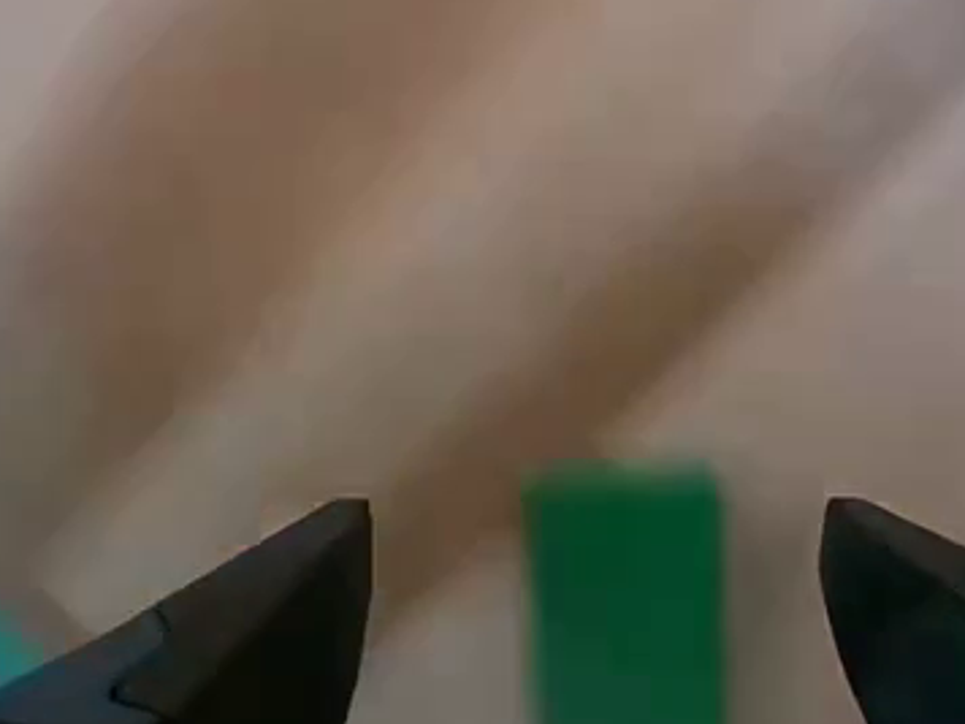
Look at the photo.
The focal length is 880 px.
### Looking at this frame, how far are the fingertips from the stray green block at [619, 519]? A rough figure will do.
The stray green block at [619, 519] is 2 centimetres away.

